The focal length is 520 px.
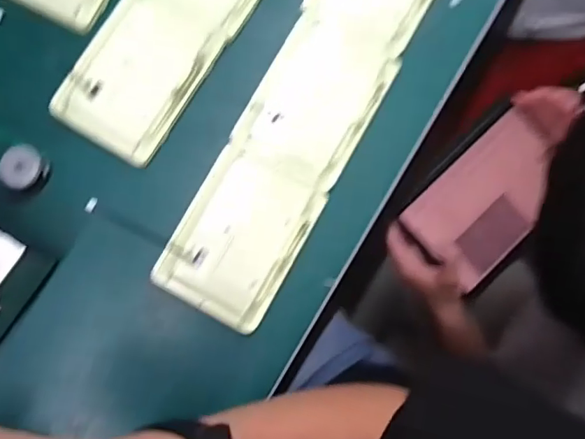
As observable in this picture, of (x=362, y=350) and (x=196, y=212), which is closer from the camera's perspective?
(x=196, y=212)

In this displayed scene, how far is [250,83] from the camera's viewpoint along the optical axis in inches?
18.18

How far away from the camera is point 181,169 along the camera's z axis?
0.458 m

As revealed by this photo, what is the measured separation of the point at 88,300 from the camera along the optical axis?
1.398 ft

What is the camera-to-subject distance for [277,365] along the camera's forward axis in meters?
0.433

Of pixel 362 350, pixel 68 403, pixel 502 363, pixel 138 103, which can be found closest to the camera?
pixel 68 403

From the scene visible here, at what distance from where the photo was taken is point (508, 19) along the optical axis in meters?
0.905

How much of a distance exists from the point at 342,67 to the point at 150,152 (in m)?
0.184

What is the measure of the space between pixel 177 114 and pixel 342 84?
0.479 ft

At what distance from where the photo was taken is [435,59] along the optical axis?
0.487m

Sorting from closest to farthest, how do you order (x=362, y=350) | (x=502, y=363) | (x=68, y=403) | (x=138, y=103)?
(x=68, y=403)
(x=138, y=103)
(x=362, y=350)
(x=502, y=363)

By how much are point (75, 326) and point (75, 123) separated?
0.567 feet

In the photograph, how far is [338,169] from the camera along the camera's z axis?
45.8cm

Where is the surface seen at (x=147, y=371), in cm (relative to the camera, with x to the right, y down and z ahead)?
(-12.1, 12.6, 41.7)

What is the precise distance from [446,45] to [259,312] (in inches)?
11.39

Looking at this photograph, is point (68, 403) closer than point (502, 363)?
Yes

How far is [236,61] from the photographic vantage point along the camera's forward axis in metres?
0.463

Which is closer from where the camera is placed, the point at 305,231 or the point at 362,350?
the point at 305,231

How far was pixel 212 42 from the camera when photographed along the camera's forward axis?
0.458m

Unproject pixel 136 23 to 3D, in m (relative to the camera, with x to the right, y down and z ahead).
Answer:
(-0.136, -0.169, 0.449)

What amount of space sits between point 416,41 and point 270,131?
0.154 metres

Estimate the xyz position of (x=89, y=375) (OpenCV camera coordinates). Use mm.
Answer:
(-167, 128, 410)

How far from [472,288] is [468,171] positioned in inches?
6.44
